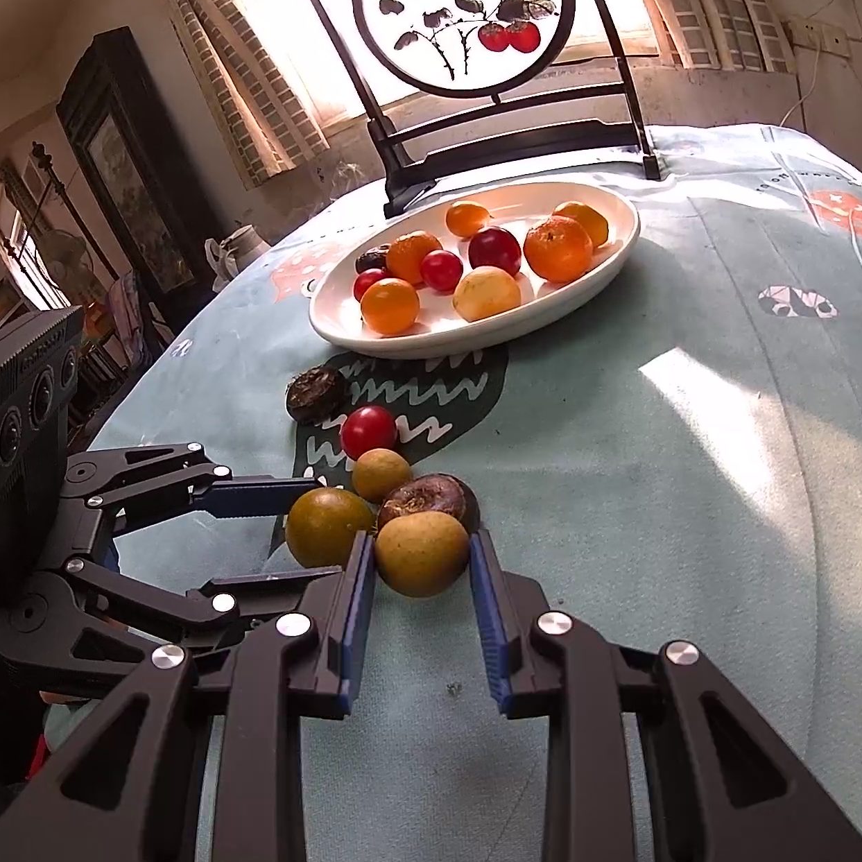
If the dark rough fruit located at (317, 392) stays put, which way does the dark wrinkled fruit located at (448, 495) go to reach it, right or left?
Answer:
Left
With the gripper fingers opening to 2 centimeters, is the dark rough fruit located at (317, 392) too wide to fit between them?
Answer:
Yes
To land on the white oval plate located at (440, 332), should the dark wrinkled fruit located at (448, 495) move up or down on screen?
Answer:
Up
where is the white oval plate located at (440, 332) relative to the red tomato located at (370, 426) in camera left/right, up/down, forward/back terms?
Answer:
3.4 centimeters right, 4.7 centimeters up, 0.1 centimeters forward
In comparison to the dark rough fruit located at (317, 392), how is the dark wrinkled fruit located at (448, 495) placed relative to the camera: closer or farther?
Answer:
Closer
